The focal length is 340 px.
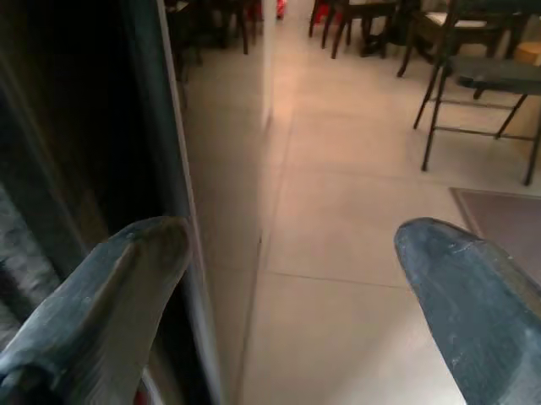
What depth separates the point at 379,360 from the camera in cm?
81.6

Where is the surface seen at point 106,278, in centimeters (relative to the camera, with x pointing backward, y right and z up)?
(-6.4, -3.1, -1.5)

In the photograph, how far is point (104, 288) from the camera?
62mm

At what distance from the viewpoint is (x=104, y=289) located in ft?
0.203

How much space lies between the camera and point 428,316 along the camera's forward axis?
0.280 feet

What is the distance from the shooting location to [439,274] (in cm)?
8.0

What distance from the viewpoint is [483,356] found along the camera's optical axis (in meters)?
0.066

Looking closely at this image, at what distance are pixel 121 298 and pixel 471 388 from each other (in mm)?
72

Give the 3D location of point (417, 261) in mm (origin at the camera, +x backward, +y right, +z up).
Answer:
(-90, 39, -17)

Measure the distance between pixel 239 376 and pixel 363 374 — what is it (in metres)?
0.291

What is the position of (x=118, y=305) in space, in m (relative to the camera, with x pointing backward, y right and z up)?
(-0.062, -0.028, -0.020)

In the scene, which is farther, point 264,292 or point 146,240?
point 264,292

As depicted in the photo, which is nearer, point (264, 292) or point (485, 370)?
point (485, 370)

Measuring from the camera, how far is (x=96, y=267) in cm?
6.8

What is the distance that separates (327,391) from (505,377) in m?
0.828

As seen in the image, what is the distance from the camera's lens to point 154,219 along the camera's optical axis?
3.58 inches

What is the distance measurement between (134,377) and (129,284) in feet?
0.073

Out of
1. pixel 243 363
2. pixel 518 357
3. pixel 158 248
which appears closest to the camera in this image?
pixel 518 357

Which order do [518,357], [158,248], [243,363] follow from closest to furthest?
[518,357], [158,248], [243,363]

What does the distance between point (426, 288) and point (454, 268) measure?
1.4 centimetres

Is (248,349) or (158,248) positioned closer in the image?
(158,248)

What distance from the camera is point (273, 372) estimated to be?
31.39 inches
